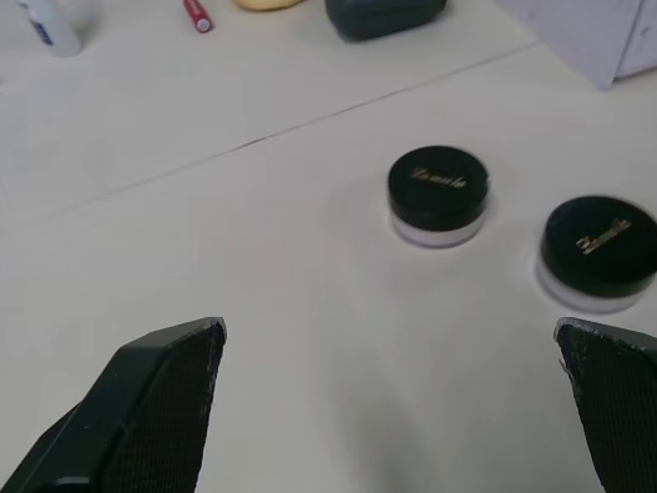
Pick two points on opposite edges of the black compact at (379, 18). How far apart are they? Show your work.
Actual size ≈ 8.0 cm
Endpoints: (330, 18), (434, 18)
Size in pixels = 434 - 330 = 104 px
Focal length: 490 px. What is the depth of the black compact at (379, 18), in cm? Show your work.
Distance from the camera = focal length × actual size / size in pixels = 490 × 8.0 / 104 = 37.7 cm
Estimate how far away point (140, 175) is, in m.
0.327
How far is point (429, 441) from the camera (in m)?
0.206
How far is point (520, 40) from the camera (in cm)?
36.3
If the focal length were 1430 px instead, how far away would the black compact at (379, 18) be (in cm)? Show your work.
Distance from the camera = focal length × actual size / size in pixels = 1430 × 8.0 / 104 = 110.0 cm
